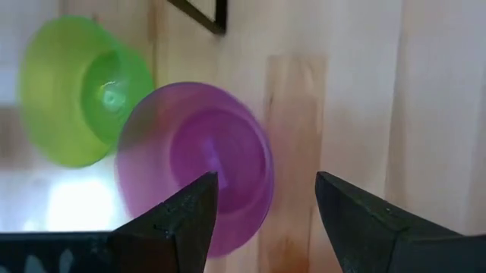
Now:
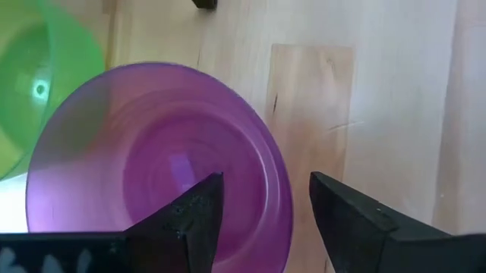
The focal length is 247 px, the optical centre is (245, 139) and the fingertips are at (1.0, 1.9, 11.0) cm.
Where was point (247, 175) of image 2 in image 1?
[252, 153]
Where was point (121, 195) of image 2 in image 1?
[170, 168]
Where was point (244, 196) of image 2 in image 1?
[251, 166]
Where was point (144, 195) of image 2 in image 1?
[185, 168]
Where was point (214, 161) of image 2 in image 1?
[230, 143]
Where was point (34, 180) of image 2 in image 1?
[119, 159]
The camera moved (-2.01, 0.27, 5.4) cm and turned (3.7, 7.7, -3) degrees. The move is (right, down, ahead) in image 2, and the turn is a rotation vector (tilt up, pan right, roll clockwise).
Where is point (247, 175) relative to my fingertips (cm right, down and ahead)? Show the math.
In image 1: (252, 153)
Lens distortion: small
Without the rotation = (252, 153) rotated by (-3.7, -7.7, 3) degrees = (217, 169)
Parallax in x = 217 − 247 = -30 px
Pixels from centre = 217 − 245 = -28 px
Depth = (focal length × move right − pixels from centre × move ahead) / parallax = (247 × (-2.01) − (-28) × 5.4) / (-30) = (-496.47 − (-151.2)) / (-30) = -345.27 / (-30) = 11.5 cm
Right of the camera = (x − centre x) × depth / focal length = (247 − 245) × 11.5 / 247 = 0.1 cm
Down from the camera = (y − centre y) × depth / focal length = (175 − 139) × 11.5 / 247 = 1.7 cm
Offset = (right, down, depth) − fingertips = (0.1, 1.7, 11.5) − (1.0, 1.9, 11.0) = (-0.9, -0.2, 0.5) cm
Between the fingers? maybe
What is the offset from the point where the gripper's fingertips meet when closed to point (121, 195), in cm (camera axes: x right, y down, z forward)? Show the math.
In image 1: (170, 168)
Lens distortion: small, but the shift is too small to rely on once the turn is undone
Estimated depth ≈ 12.7 cm
Right of the camera = (x − centre x) × depth / focal length = (121 − 245) × 12.7 / 247 = -6.4 cm
Down from the camera = (y − centre y) × depth / focal length = (195 − 139) × 12.7 / 247 = 2.9 cm
Offset = (right, down, depth) − fingertips = (-6.4, 2.9, 12.7) − (1.0, 1.9, 11.0) = (-7.4, 1.0, 1.7) cm
Between the fingers? no
